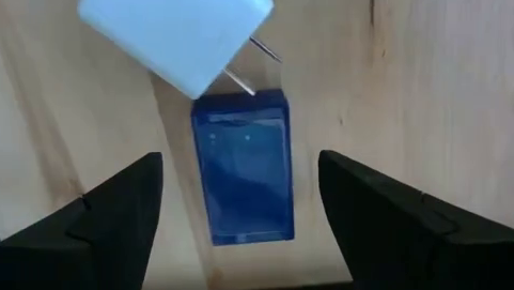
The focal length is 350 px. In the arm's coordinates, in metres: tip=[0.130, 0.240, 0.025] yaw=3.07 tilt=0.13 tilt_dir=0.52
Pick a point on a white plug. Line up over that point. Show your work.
White plug: pixel (174, 8)
Spot straight below the gripper: (249, 138)
Error right in the picture ≈ -0.022 m
Error up in the picture ≈ 0.048 m
Picture right, in the arm's axes = (cos(yaw), sin(yaw)) = (cos(3.07), sin(3.07)) = (-0.997, 0.072)
Picture up, in the arm's axes = (-sin(yaw), cos(yaw)) = (-0.072, -0.997)
Move = error right × picture right + error up × picture up = -0.022 × (-0.997, 0.072) + 0.048 × (-0.072, -0.997) = (0.018, -0.049) m
New position = tip + move = (0.130, 0.240) + (0.018, -0.049) = (0.148, 0.191) m
Distance to move = √(0.018² + (-0.049)²) = 0.052 m
Lined up before moving (within 0.02 m)? 0.052 ≥ 0.02, so no
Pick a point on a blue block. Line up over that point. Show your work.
Blue block: pixel (243, 179)
Spot straight below the gripper: (249, 138)
Error right in the picture ≈ -0.002 m
Error up in the picture ≈ -0.018 m
Picture right, in the arm's axes = (cos(yaw), sin(yaw)) = (cos(3.07), sin(3.07)) = (-0.997, 0.072)
Picture up, in the arm's axes = (-sin(yaw), cos(yaw)) = (-0.072, -0.997)
Move = error right × picture right + error up × picture up = -0.002 × (-0.997, 0.072) + (-0.018) × (-0.072, -0.997) = (0.003, 0.018) m
New position = tip + move = (0.130, 0.240) + (0.003, 0.018) = (0.133, 0.258) m
Distance to move = √(0.003² + 0.018²) = 0.018 m
Lined up before moving (within 0.02 m)? 0.018 < 0.02, so yes
